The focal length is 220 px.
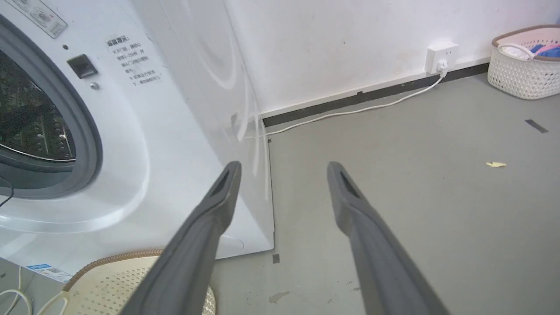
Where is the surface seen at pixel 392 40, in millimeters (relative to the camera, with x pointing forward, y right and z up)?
(714, 388, 392)

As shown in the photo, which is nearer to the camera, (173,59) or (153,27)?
(153,27)

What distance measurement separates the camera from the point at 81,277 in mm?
425

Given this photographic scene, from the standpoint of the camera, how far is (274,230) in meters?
0.569

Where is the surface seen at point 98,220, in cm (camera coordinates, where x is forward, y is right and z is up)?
(39.4, -33.7, -12.2)

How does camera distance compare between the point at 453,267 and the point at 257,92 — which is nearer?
the point at 453,267

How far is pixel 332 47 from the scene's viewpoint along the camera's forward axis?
719 mm

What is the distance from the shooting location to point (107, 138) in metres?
0.288

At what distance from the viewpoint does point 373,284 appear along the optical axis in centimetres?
6.0

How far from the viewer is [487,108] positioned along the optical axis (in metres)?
0.685

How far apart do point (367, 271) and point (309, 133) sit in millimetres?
775

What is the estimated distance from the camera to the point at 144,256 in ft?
1.420

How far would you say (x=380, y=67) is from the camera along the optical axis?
2.535 ft

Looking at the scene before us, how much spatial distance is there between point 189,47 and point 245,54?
48.9 cm

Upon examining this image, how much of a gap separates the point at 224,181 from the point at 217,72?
327mm

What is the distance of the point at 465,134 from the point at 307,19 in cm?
59.7

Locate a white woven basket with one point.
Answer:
[521, 75]

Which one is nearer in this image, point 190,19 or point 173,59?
point 173,59
